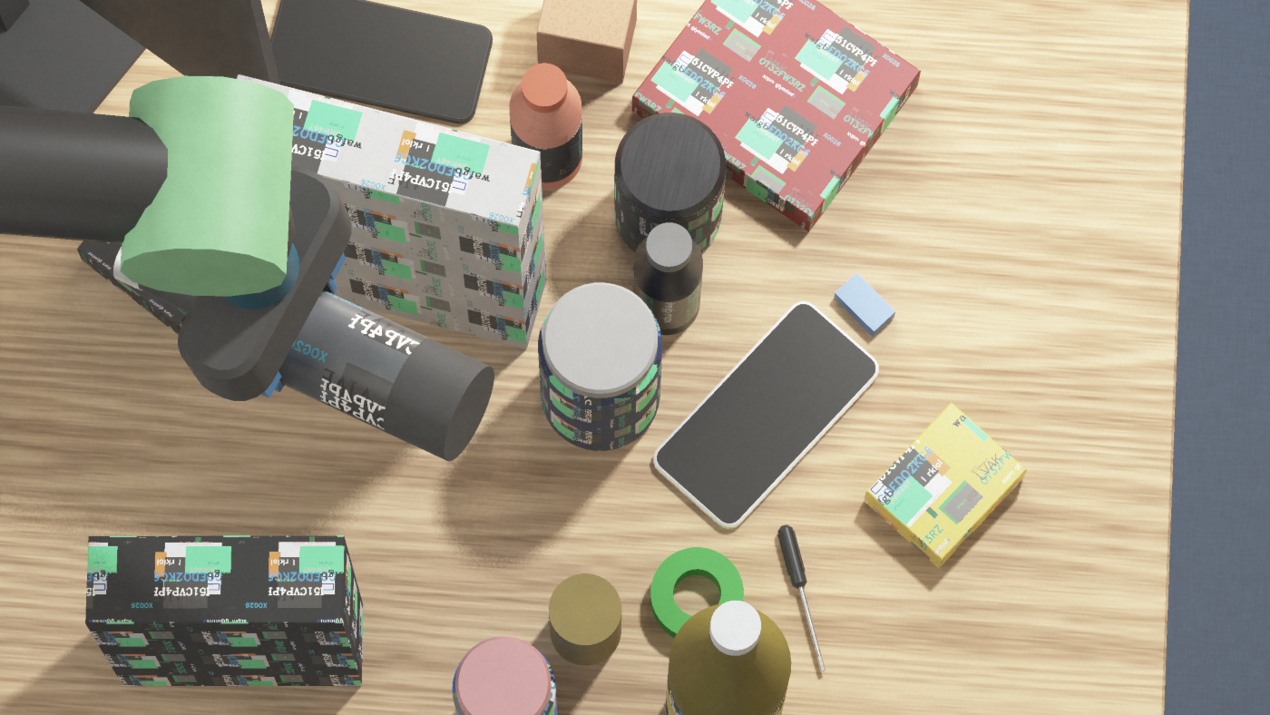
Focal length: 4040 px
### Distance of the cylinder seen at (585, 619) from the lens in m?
2.6 m.

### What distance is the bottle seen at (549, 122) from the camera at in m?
2.7 m.

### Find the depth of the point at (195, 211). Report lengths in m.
2.1 m.

